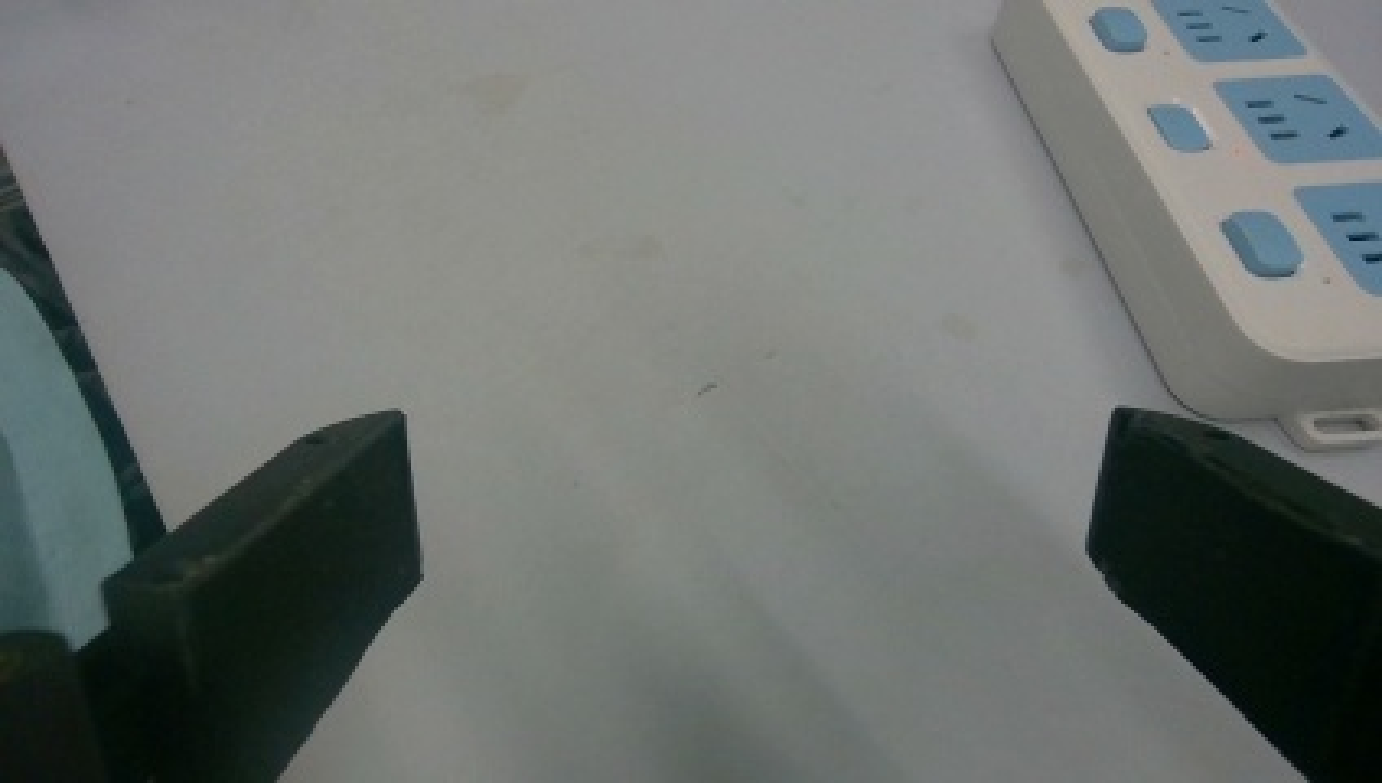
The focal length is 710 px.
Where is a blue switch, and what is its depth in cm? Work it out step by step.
Location: (1259, 236)
Edge pixels: (1239, 214), (1288, 275)
Apparent span = sqrt((1288 - 1239)^2 + (275 - 214)^2) = 78 px
Physical span: about 1.8 cm
Distance = focal length * physical span / apparent span = 710 * 1.8 / 78 = 16.4 cm
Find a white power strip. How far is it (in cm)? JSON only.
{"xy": [1210, 138], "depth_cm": 18.5}
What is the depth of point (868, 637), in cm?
14.9
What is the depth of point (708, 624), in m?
0.15
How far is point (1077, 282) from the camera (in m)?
0.20
